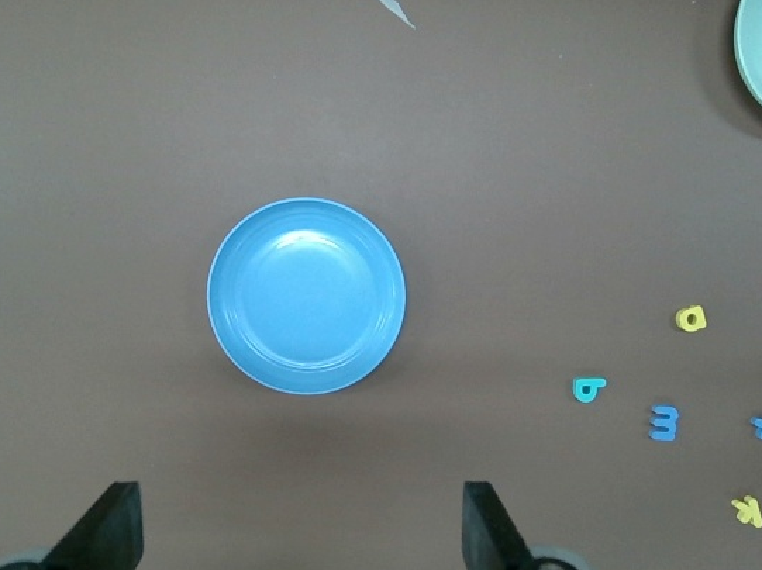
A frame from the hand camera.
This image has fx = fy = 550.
Operator: What about the blue plate @ 307,285, within 20 cm of the jaw tips? (Y/N)
Robot: N
